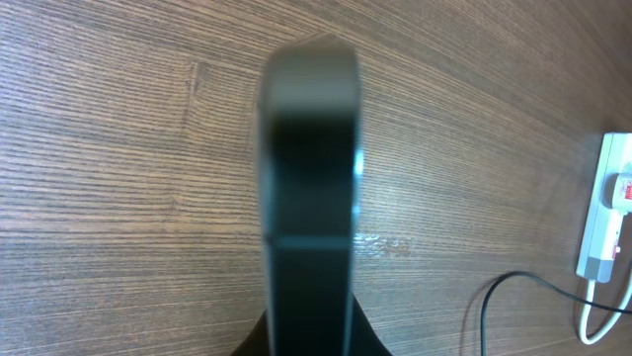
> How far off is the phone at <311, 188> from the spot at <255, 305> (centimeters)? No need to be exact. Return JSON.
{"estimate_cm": 18}
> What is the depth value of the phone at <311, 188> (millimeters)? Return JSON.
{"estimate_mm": 47}
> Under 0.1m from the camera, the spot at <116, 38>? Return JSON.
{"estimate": false}
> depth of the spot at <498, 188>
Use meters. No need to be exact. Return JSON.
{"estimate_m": 0.32}
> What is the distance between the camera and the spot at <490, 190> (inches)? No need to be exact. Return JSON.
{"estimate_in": 12}
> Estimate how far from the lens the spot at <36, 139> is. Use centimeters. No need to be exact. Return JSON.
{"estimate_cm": 14}
